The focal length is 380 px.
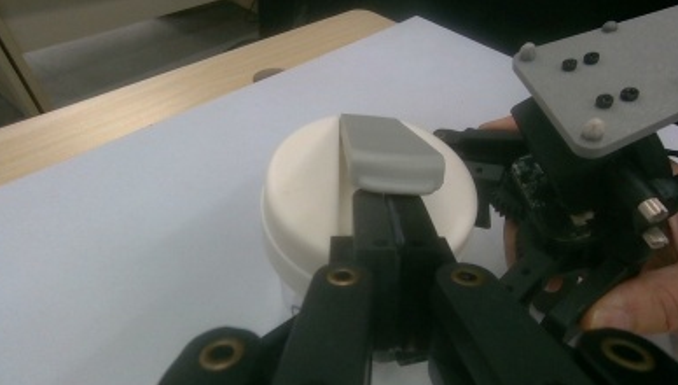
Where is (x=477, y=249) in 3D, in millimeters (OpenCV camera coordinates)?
(99, 40, 267)

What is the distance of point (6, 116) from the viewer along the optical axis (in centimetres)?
124.2

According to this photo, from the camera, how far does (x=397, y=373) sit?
0.205 meters

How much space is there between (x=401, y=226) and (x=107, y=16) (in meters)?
1.545

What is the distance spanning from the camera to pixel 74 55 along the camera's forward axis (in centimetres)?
152.3

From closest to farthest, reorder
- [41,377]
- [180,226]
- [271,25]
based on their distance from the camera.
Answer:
[41,377]
[180,226]
[271,25]

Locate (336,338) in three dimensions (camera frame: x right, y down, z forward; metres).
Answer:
(0.000, 0.022, 0.057)

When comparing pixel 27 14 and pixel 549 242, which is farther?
pixel 27 14

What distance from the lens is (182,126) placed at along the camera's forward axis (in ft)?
1.075

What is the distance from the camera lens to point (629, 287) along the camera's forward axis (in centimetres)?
12.7

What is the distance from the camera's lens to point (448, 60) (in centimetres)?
45.8

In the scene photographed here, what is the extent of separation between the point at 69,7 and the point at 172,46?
0.476 m

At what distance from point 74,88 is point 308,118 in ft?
4.668

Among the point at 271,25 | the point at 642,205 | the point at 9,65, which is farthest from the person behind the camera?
the point at 271,25

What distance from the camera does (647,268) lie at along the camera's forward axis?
0.467 feet

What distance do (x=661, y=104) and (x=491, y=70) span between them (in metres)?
0.386

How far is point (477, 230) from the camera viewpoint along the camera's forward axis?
279 mm

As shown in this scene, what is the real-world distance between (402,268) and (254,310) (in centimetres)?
16.5

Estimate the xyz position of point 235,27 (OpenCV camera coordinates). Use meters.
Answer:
(-0.496, -0.789, 1.816)

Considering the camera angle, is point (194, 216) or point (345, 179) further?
point (194, 216)

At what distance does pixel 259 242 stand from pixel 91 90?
4.819ft

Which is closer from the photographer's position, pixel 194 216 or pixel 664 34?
pixel 664 34

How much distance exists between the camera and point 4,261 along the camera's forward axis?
23.0 centimetres
